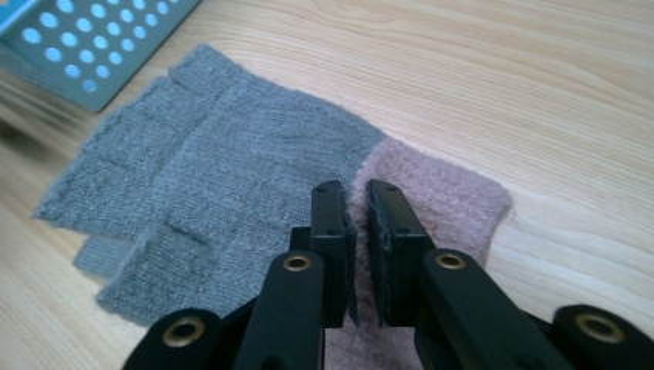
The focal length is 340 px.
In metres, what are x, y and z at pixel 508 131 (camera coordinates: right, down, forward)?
(0.111, -0.032, 0.204)

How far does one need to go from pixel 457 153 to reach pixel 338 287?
0.510ft

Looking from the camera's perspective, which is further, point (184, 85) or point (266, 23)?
point (266, 23)

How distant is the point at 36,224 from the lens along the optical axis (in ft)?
0.774

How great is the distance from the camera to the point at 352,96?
237mm

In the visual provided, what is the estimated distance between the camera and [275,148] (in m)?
0.211

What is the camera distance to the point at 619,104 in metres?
0.199

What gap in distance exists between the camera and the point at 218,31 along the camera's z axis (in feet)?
0.963

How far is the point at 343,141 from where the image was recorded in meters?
0.205

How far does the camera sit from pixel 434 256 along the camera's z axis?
0.071 m

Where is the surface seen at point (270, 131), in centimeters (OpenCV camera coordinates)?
(-3.6, -3.5, 21.9)

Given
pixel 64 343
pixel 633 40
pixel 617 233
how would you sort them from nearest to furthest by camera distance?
pixel 617 233, pixel 64 343, pixel 633 40

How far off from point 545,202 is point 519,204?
0.044 ft

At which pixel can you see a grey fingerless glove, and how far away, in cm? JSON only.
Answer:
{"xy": [232, 185], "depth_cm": 20.3}

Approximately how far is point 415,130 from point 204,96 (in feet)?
0.502

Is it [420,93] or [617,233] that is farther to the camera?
[420,93]

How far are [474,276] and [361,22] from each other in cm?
25.0

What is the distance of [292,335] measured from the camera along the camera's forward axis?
5.0 cm
